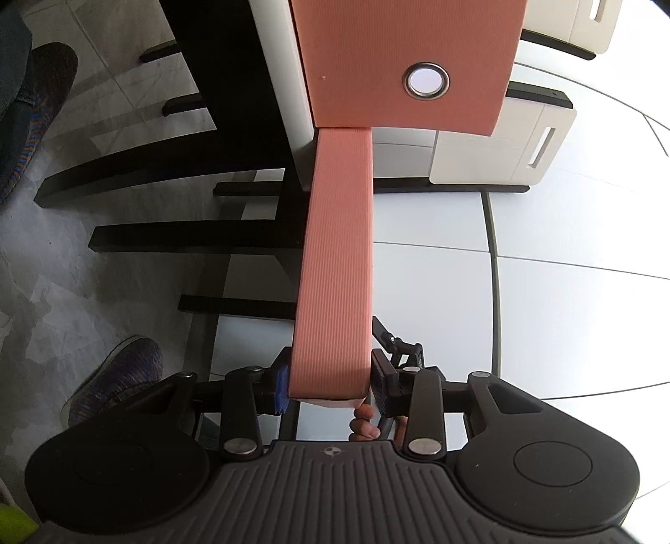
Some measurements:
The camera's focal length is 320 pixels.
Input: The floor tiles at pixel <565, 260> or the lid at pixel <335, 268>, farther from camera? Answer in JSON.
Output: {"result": "floor tiles"}
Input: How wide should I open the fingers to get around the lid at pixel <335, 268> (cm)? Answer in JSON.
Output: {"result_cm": 3.3}
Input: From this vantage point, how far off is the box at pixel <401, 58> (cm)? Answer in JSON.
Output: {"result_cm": 12.9}
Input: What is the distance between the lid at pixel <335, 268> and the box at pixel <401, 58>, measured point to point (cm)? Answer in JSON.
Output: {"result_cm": 11.5}
